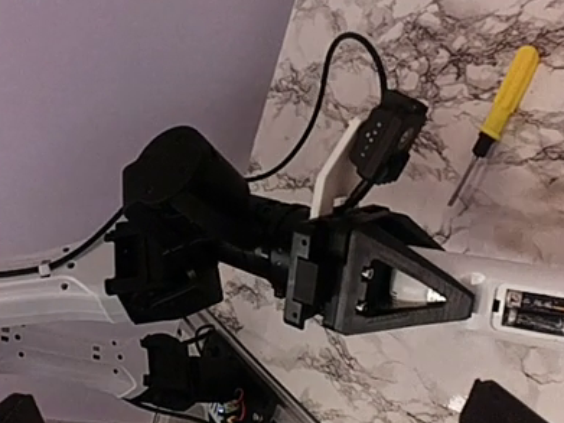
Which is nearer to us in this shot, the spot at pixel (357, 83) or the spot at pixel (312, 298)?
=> The spot at pixel (312, 298)
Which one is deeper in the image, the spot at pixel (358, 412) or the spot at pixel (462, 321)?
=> The spot at pixel (358, 412)
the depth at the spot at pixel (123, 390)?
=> 51.4 cm
